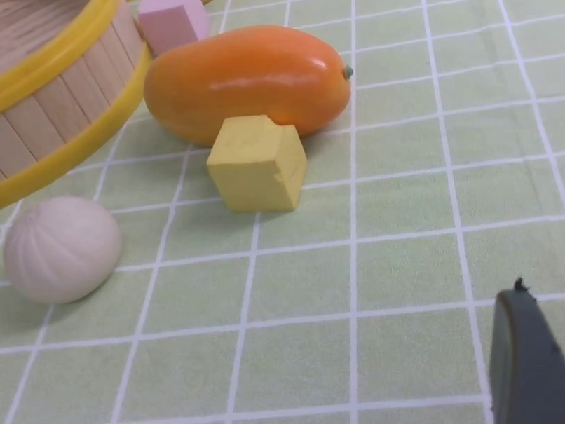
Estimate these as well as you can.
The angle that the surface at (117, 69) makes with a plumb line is 6°.
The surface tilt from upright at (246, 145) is 89°.
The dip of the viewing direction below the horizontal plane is 45°.
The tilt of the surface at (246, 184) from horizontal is 89°.
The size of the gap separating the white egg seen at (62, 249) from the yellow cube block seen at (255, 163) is 50 millimeters.
